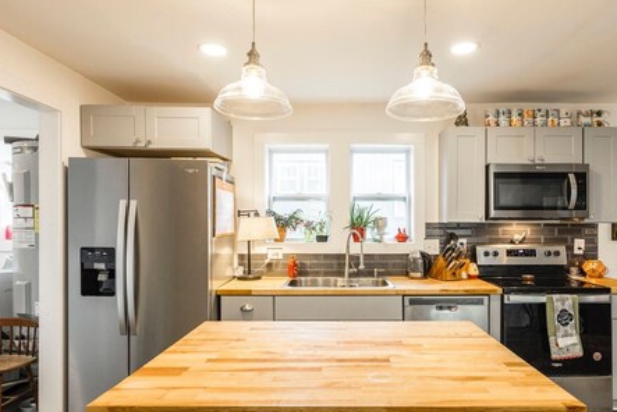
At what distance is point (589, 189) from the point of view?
3185 millimetres

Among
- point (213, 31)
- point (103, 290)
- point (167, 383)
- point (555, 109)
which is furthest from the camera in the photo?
point (555, 109)

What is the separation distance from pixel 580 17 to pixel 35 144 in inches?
143

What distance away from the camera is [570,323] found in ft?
9.10

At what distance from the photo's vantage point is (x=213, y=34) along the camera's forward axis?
96.4 inches

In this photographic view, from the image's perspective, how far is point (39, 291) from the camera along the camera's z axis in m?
2.93

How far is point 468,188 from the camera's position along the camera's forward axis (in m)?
3.31

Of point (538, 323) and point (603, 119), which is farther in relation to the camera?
point (603, 119)

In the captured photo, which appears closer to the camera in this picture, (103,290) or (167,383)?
(167,383)

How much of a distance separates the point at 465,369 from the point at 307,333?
2.25 feet

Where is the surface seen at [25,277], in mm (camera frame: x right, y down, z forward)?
(-2090, 544, 3247)

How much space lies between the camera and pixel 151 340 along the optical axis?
2.86 m

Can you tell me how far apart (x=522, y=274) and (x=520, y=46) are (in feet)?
6.08

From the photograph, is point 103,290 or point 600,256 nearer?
point 103,290

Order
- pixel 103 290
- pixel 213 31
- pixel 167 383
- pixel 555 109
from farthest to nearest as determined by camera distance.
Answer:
pixel 555 109
pixel 103 290
pixel 213 31
pixel 167 383

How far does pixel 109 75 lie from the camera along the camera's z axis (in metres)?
3.20

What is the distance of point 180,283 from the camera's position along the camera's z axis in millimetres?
2866

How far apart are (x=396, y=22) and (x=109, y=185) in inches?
82.8

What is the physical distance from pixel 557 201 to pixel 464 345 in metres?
2.20

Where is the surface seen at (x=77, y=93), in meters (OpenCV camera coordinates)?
(-1.65, -0.80, 3.19)

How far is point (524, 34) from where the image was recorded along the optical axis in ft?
7.64

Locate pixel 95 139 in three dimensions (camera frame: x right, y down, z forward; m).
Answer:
(-1.56, -0.48, 3.23)

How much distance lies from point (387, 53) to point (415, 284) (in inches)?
65.0
